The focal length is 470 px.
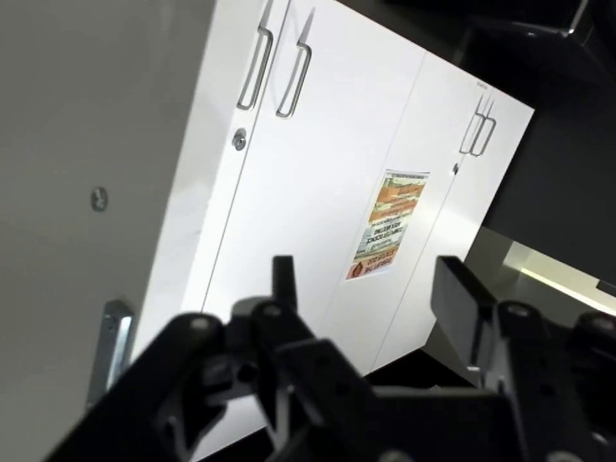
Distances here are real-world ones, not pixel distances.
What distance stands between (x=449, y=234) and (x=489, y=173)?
228 mm

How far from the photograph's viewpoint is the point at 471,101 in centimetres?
119.3

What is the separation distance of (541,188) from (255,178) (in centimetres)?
117.4

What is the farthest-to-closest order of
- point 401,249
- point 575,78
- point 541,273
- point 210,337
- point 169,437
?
point 541,273, point 575,78, point 401,249, point 210,337, point 169,437

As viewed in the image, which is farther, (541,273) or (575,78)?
(541,273)

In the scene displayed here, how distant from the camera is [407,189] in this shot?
1.132 m

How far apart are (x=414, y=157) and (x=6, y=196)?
963mm

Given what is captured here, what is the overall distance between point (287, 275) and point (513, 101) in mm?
1425

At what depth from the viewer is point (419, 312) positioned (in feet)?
5.297

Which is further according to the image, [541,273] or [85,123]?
[541,273]

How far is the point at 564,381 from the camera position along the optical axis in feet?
0.306

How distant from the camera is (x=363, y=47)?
0.794 metres

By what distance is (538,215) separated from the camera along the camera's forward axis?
5.169 ft

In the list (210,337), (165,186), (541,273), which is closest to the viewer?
(210,337)

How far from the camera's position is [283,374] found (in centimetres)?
9.8

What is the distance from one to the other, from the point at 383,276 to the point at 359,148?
45.2 centimetres

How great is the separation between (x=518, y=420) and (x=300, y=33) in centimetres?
66.9

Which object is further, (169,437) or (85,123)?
(85,123)

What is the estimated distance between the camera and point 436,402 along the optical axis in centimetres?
9.5

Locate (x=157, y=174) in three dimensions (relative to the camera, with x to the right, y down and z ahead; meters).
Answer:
(-0.048, -0.018, 0.149)

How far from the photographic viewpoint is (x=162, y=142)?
146 millimetres

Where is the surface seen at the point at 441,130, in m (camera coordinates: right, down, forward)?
(0.314, -0.238, 1.138)

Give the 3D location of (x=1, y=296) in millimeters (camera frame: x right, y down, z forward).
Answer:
(-159, 34, 235)
